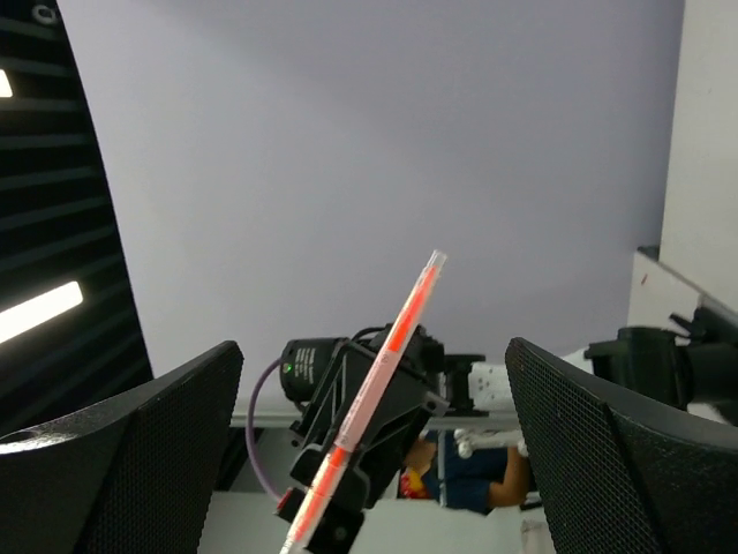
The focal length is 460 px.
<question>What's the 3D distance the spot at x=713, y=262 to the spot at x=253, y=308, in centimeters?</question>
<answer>About 71.7 centimeters.</answer>
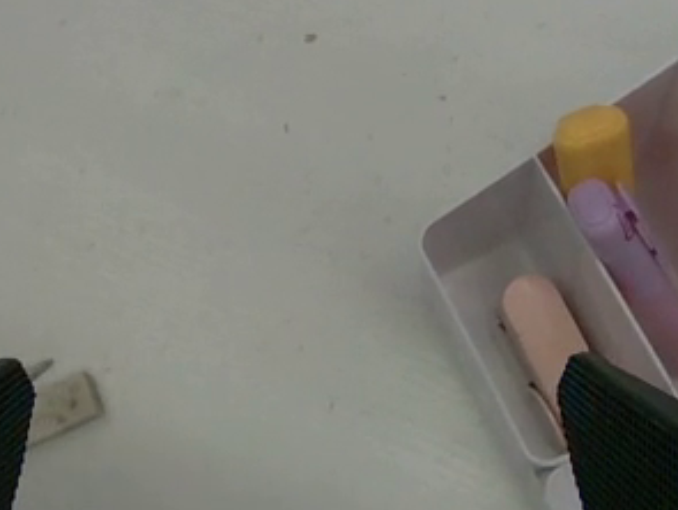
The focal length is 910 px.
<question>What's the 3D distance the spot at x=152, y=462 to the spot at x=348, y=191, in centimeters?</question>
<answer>About 14.7 centimeters.</answer>
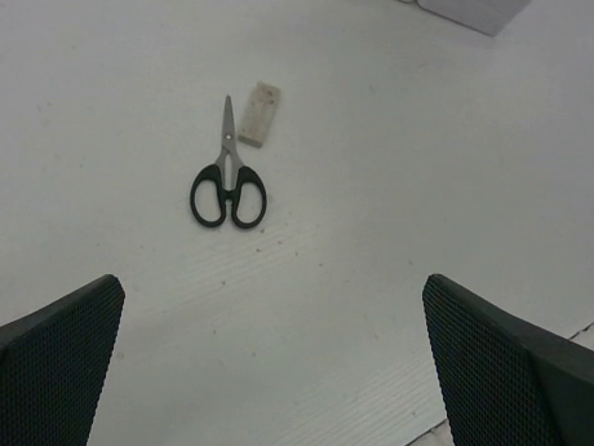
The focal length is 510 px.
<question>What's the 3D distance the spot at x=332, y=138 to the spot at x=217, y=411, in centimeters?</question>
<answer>About 23.4 centimeters.</answer>
